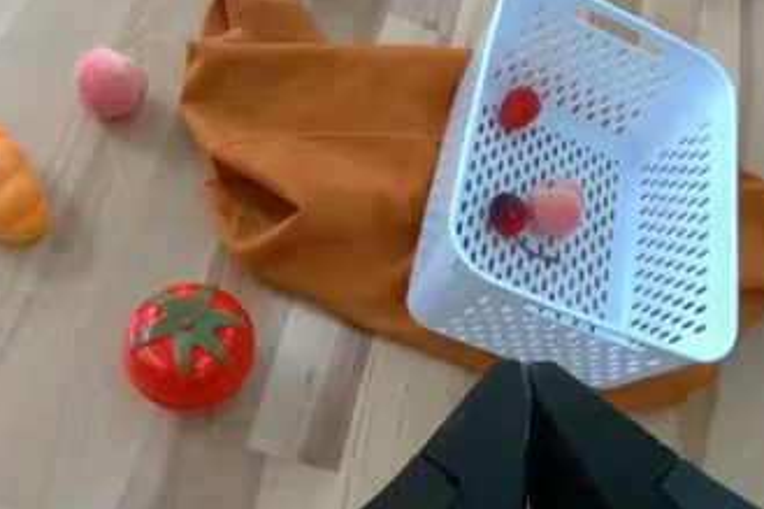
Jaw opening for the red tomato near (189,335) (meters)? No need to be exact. 0.05 m
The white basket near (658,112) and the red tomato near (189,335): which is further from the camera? the white basket
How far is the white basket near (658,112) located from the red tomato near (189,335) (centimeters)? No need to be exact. 30 cm
